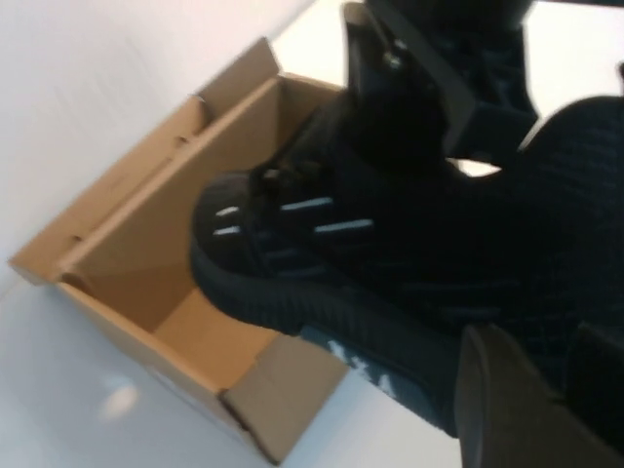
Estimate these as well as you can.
* **the spot at pixel <387, 103> depth value:** 209 millimeters
* **the spot at pixel <594, 38> distance to camera:** 738 millimeters
* **lens-to-spot at pixel <137, 372> distance:** 592 millimeters
* **depth to the spot at pixel <405, 101>:** 207 millimeters
* **the spot at pixel <30, 257> distance from viewpoint:** 675 millimeters
* **distance from the spot at pixel <387, 103> to the spot at pixel <134, 246>:** 406 millimeters
* **distance from camera to the spot at pixel <253, 332>:** 582 millimeters
* **camera-to-spot at pixel <134, 246> distance:** 563 millimeters
